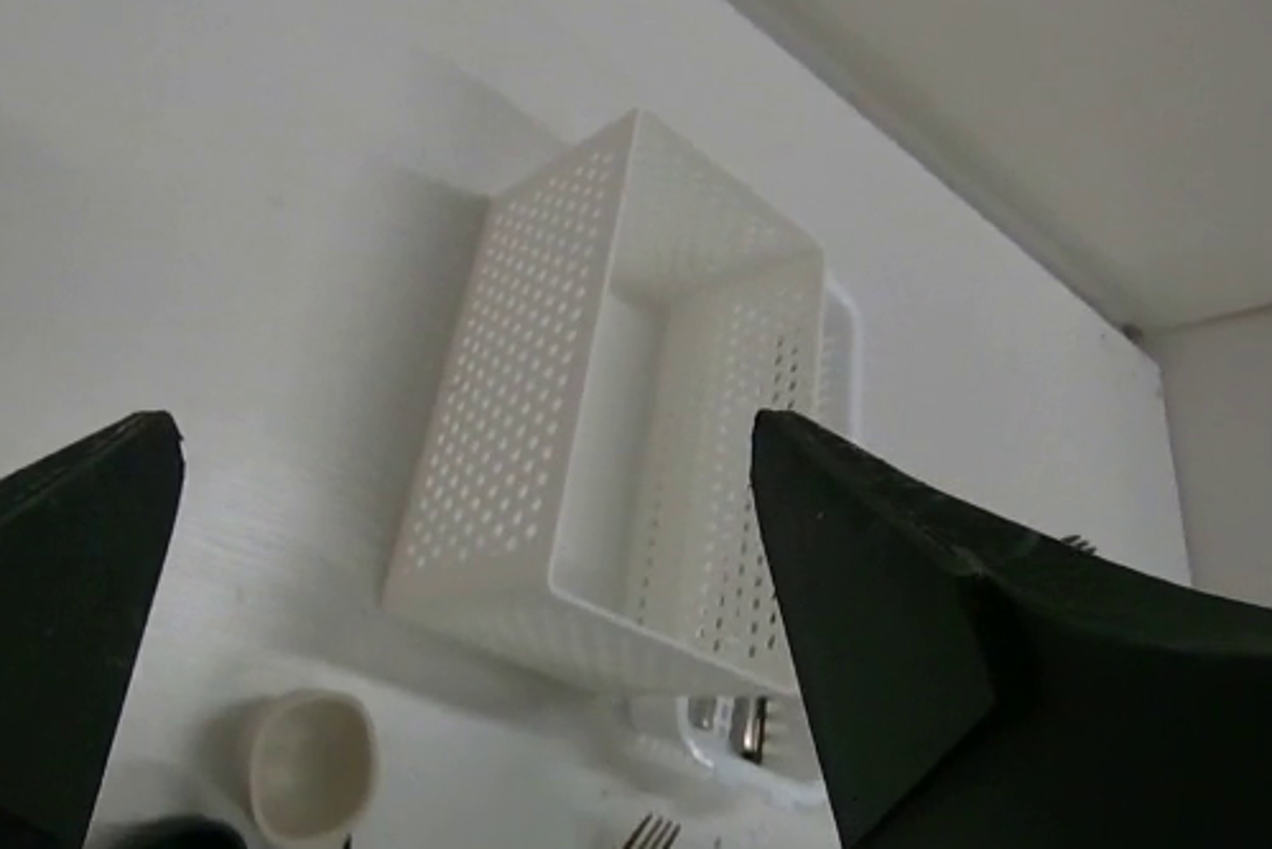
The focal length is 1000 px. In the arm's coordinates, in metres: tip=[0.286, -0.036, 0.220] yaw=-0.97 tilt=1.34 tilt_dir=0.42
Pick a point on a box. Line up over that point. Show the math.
Box: at (620, 414)
Spot straight below the gripper: (62, 590)
Error right in the image ≈ 0.238 m
Error up in the image ≈ 0.099 m
Image right, in the arm's axes = (cos(yaw), sin(yaw)) = (cos(-0.97), sin(-0.97)) = (0.565, -0.825)
Image up, in the arm's axes = (-sin(yaw), cos(yaw)) = (0.825, 0.565)
Move = error right × image right + error up × image up = 0.238 × (0.565, -0.825) + 0.099 × (0.825, 0.565) = (0.216, -0.140) m
New position = tip + move = (0.286, -0.036) + (0.216, -0.140) = (0.502, -0.176) m
Length of the move = √(0.216² + (-0.140)²) = 0.257 m
Lined up before the move (within 0.02 m)? 0.257 ≥ 0.02, so no
